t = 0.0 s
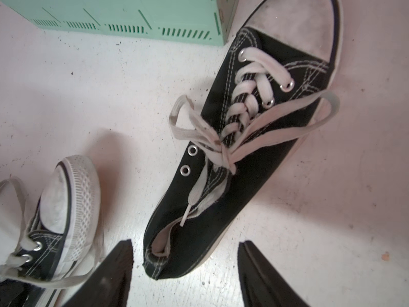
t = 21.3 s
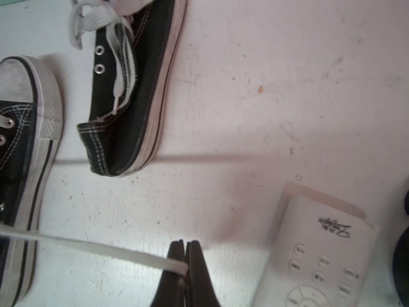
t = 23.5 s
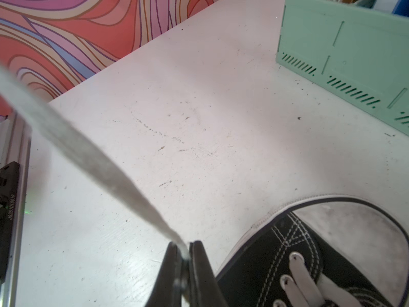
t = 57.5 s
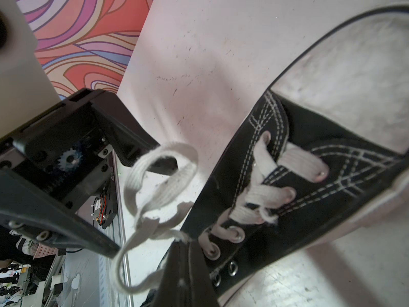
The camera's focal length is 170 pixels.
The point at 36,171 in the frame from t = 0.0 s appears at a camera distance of 236 millimetres.
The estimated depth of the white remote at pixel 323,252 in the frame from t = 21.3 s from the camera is 127 millimetres.
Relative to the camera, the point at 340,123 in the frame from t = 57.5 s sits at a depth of 81 millimetres.
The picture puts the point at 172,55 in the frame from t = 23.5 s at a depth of 392 millimetres.
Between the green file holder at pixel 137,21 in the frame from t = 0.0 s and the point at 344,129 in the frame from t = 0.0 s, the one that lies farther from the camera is the green file holder at pixel 137,21 in the frame from t = 0.0 s.
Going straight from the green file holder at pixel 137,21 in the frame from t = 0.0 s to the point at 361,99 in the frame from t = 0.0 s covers 225 millimetres.
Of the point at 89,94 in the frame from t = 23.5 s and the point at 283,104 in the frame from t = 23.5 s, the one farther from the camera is the point at 89,94 in the frame from t = 23.5 s.
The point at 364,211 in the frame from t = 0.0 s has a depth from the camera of 149 millimetres.
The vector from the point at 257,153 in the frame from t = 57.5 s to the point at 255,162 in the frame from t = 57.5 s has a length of 7 millimetres.
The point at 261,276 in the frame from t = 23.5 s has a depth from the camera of 137 millimetres.
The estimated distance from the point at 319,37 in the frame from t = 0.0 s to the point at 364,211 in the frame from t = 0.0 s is 129 millimetres.
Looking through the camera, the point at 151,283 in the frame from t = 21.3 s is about 154 millimetres away.
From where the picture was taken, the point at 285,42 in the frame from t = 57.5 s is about 152 millimetres away.
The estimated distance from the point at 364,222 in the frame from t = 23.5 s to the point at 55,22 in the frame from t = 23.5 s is 610 millimetres.
